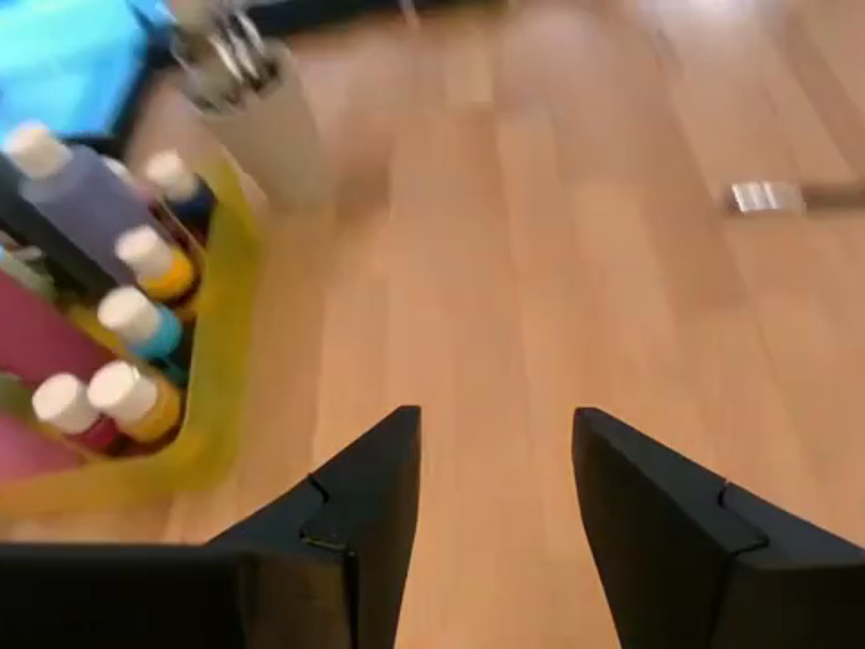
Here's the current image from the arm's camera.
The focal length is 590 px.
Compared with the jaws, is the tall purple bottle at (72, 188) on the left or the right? Left, I think.
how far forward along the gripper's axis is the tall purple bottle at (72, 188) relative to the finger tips 260 mm along the approach axis.
